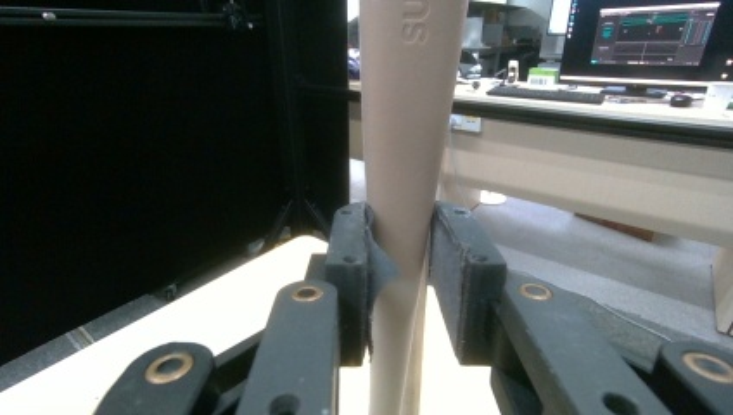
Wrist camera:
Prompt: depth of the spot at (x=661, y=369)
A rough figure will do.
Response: About 55 mm.

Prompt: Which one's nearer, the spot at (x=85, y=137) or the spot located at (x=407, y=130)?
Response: The spot located at (x=407, y=130) is nearer.

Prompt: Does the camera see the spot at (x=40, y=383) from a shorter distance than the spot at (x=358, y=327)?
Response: No

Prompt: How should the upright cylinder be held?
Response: Gently but firmly, from both sides, kept upright

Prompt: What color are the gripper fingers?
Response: Dark grey or black

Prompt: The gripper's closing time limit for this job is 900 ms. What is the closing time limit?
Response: The closing time limit is 900 ms.

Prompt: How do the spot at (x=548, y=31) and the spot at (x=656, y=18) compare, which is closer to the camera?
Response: That would be the spot at (x=656, y=18).

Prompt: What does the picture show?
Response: A robot gripper has its two fingers around an upright, pale cylindrical object above a light surface, with a desk and computer monitor in the background.

